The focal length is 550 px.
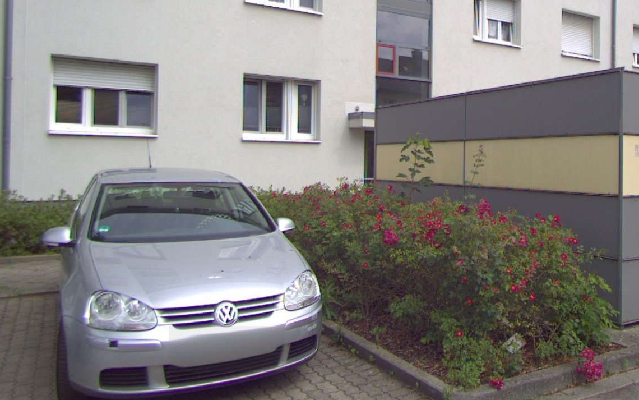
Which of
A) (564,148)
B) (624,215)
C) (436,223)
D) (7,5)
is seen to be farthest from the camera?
(7,5)

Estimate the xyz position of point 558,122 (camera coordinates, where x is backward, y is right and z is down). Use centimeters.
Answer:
(-517, 237, -73)

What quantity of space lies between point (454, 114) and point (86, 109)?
7294 millimetres

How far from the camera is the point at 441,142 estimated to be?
7007mm

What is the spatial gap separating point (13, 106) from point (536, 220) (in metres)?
9.11

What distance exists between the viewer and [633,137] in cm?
469

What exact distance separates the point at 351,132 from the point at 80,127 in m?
5.45

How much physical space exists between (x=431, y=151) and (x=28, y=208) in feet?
20.5

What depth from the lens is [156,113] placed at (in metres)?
11.1

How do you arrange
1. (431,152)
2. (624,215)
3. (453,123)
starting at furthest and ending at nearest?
(431,152)
(453,123)
(624,215)

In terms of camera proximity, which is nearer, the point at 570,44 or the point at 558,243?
the point at 558,243

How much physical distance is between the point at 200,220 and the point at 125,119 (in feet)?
22.3

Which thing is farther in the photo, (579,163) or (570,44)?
(570,44)

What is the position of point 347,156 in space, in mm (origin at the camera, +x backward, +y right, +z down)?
(-12791, 672, -963)

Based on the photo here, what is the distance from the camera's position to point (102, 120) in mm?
11050

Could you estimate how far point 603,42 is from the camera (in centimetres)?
1615

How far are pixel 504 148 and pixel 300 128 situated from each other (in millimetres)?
7279

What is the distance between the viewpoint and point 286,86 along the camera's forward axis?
12360 mm

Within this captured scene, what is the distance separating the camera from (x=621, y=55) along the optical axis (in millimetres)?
16602

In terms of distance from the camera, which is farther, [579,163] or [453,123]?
[453,123]

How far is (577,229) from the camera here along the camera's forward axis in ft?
16.5

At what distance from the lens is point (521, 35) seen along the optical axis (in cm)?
1474

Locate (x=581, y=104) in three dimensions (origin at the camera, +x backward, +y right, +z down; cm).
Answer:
(-490, 248, -86)
